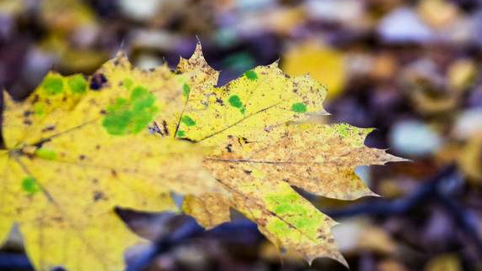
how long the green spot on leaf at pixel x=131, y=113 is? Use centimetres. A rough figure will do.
3 cm
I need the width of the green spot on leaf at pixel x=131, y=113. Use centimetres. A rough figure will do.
2 cm
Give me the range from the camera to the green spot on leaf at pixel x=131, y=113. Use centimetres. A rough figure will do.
31 cm
